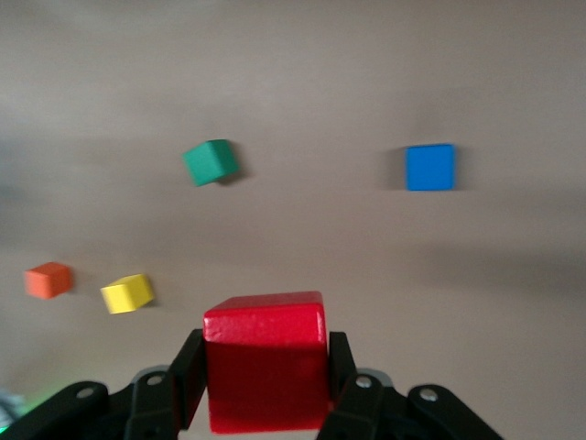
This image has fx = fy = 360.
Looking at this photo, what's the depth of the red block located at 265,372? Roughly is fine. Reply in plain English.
Approximately 14 cm.
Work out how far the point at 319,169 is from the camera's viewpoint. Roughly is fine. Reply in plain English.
Approximately 48 cm.
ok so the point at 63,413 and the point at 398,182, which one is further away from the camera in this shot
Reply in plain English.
Farther: the point at 398,182
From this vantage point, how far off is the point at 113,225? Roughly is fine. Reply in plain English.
The depth is 62 cm.
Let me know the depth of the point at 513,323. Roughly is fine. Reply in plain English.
The camera is 45 cm from the point at 513,323.
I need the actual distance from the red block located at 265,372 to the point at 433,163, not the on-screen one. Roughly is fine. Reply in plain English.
I get 32 cm.
